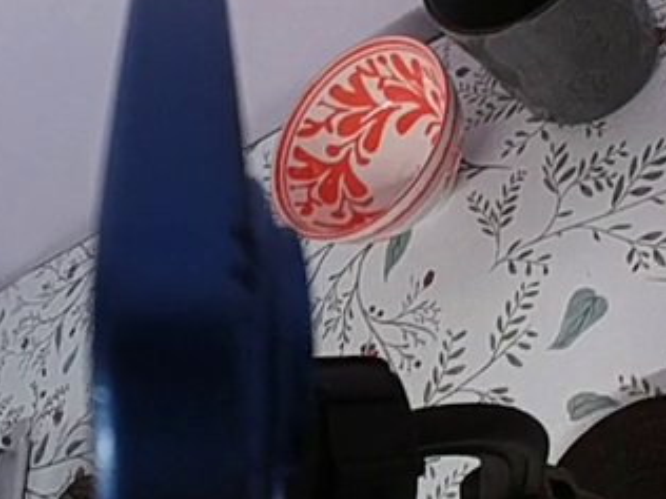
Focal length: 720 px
Question: Please report the distance between the lens and the point at column 601, row 278.
[a] 30.1 cm [b] 17.5 cm
Answer: a

Question: Compared with the point at column 603, row 323, is the point at column 350, row 163 farther from the camera?
[a] Yes [b] No
Answer: a

Question: depth from camera for the point at column 365, row 146
[a] 76.2 cm [b] 40.5 cm
Answer: b

Question: Give the depth of the point at column 342, row 74 relative to the camera.
[a] 25.5 cm [b] 39.1 cm
Answer: b

